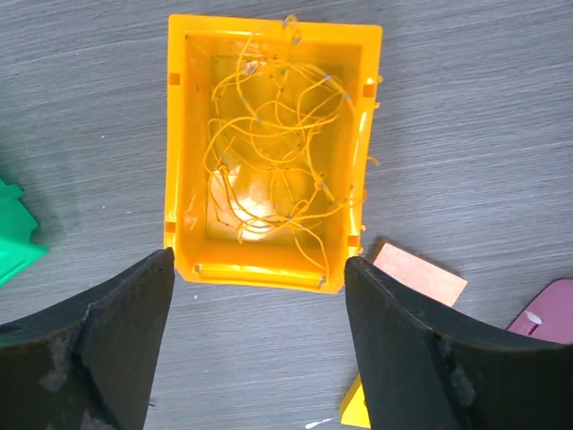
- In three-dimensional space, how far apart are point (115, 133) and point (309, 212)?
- Close to 17 centimeters.
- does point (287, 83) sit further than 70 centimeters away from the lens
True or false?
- False
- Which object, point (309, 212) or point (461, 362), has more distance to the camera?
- Point (309, 212).
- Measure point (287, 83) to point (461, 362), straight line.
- It's about 26 centimeters.
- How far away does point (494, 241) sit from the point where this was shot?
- I'd say 32 centimeters.
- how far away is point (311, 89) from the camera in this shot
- It's about 29 centimeters away.
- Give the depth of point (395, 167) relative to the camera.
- About 31 centimeters.
